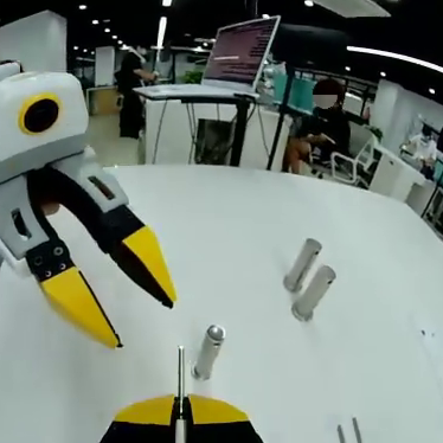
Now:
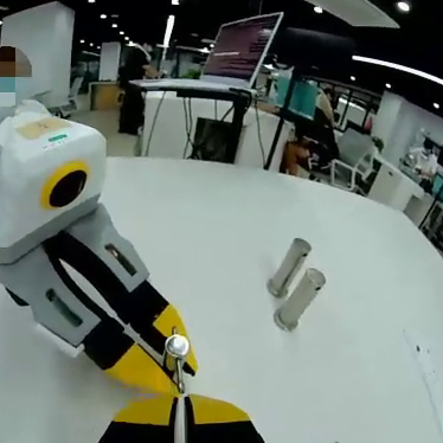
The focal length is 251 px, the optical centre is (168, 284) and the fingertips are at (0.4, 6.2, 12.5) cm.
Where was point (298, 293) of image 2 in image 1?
[313, 287]
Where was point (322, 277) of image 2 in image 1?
[333, 273]
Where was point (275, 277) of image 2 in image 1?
[290, 274]
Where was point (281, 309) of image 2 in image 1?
[297, 302]
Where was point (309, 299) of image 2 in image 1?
[322, 291]
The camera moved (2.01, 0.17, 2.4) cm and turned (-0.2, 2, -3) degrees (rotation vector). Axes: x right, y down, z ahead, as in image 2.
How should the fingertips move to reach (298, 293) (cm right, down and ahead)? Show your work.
Same point in image 1: (313, 287)
Lens distortion: too large to triangulate
Depth ≈ 19.3 cm
Right of the camera ≈ 11.0 cm
Down from the camera ≈ 0.8 cm
Offset = (right, down, depth) - fingertips = (11.0, 0.8, 19.3) - (0.4, 6.2, 12.5) = (10.6, -5.4, 6.8) cm
Would the fingertips close on that exact spot? no
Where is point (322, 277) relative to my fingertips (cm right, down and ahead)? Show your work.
Same point in image 1: (333, 273)
Lens distortion: too large to triangulate
Depth ≈ 17.7 cm
Right of the camera ≈ 12.5 cm
Down from the camera ≈ -0.5 cm
Offset = (right, down, depth) - fingertips = (12.5, -0.5, 17.7) - (0.4, 6.2, 12.5) = (12.1, -6.7, 5.2) cm
Would the fingertips close on that exact spot? no
